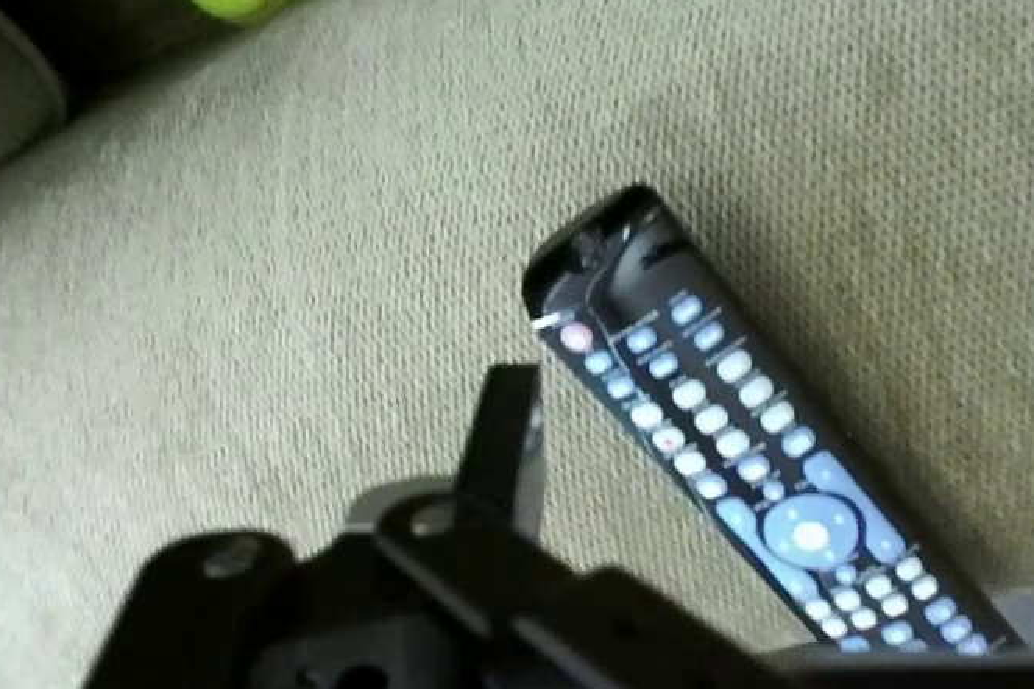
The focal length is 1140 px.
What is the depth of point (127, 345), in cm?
39.2
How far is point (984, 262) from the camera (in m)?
0.302
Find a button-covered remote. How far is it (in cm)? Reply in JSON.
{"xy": [635, 312], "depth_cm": 28.4}
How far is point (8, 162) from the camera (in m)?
0.519
